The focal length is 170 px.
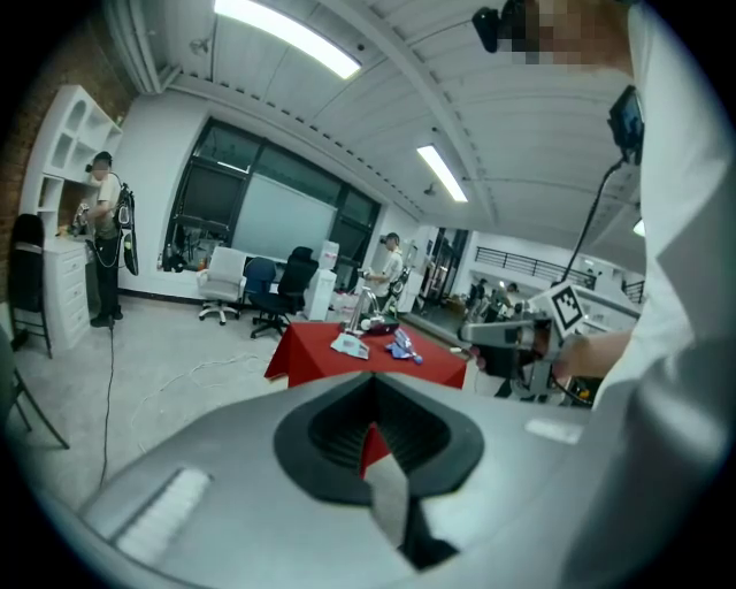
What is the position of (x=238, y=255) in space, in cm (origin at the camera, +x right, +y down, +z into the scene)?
(-174.1, -41.5, 196.6)

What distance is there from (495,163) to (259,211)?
339.6 cm

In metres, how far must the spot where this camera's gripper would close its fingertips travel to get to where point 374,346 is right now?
0.73

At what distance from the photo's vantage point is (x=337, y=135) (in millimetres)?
2097

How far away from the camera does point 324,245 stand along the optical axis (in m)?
2.67

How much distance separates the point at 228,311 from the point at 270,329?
0.71 meters

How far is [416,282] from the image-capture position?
4142 millimetres

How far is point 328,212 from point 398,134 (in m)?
1.85

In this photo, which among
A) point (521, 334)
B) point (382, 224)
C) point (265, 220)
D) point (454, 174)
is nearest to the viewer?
point (521, 334)

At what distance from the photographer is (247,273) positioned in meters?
2.12

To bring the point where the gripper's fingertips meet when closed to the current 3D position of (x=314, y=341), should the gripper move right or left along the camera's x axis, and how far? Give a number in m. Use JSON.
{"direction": "left", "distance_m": 0.237}

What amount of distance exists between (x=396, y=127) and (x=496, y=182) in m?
1.62

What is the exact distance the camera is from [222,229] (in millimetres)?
1981

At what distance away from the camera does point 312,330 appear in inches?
30.40

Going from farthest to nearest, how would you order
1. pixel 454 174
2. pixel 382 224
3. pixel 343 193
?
pixel 382 224 → pixel 343 193 → pixel 454 174

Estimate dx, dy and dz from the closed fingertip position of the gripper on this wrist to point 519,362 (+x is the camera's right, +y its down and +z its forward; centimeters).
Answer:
(22.1, 6.3, 9.4)

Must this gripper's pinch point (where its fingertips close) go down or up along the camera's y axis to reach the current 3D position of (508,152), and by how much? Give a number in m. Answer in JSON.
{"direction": "up", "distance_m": 1.594}

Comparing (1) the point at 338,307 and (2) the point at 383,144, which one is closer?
(2) the point at 383,144

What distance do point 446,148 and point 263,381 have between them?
10.597 ft

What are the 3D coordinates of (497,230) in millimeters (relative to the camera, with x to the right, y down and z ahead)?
(2680, -1190, 3071)

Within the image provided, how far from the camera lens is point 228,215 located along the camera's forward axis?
2.00m

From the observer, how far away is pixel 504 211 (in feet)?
8.48

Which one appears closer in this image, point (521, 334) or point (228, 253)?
point (521, 334)

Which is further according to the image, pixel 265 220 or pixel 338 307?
pixel 338 307

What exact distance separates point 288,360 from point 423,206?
425.8 centimetres

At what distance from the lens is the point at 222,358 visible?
1210 mm

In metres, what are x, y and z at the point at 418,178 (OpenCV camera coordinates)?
(0.877, -1.973, 2.798)
